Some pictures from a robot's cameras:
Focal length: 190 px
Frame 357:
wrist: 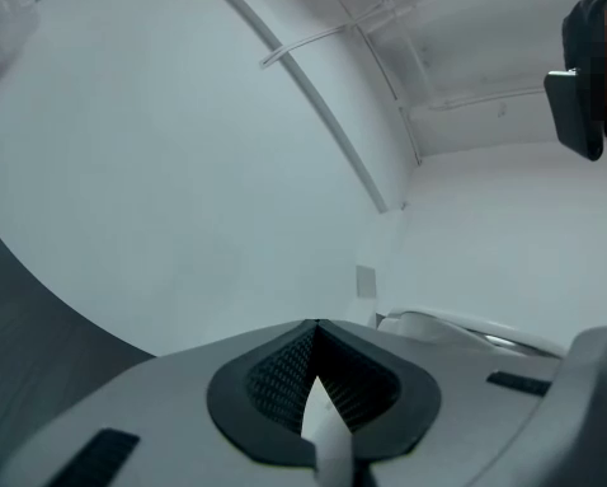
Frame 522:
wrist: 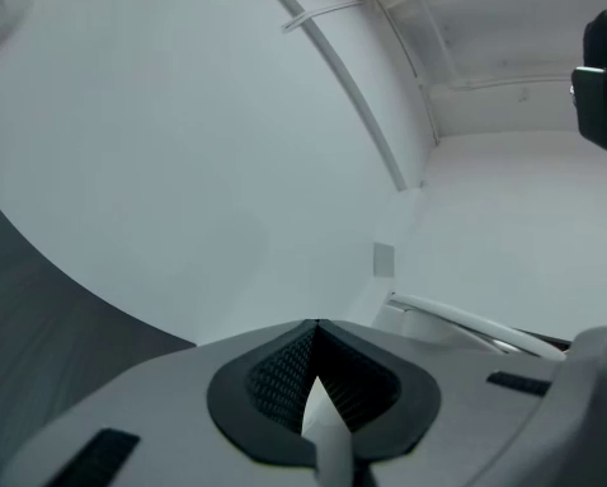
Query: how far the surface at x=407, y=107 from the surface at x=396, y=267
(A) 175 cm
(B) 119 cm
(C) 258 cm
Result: (B)
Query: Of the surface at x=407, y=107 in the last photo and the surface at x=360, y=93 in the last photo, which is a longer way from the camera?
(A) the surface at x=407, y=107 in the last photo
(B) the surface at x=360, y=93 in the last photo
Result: (A)
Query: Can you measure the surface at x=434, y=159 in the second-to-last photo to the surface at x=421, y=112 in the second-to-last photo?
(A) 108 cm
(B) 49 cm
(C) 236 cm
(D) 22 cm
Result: (B)
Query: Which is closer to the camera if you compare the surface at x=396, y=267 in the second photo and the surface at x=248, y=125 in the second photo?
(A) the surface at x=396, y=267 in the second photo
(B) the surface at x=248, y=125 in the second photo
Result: (B)
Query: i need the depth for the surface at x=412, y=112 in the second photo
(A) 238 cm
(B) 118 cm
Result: (B)
